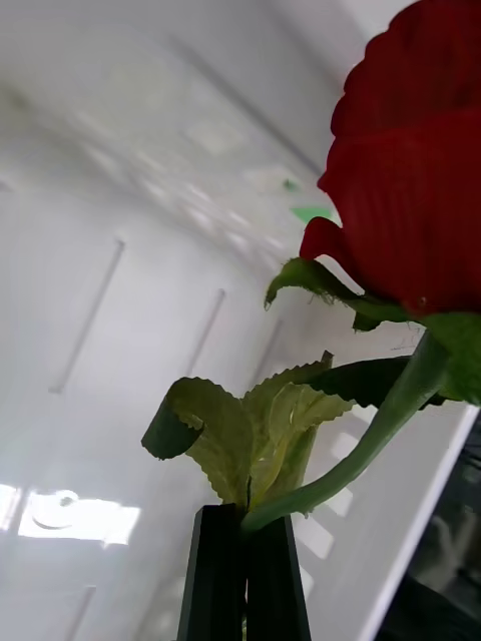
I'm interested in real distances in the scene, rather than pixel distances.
A straight line from the spot at (x=132, y=386) to the spot at (x=69, y=440) would be 0.038 m long.
As the crow flies, the spot at (x=323, y=337) to the spot at (x=43, y=27) is 0.199 m.
The spot at (x=281, y=179) and the spot at (x=78, y=393) sit about 0.153 m from each other.
The image puts the spot at (x=281, y=179) at a depth of 0.218 m.
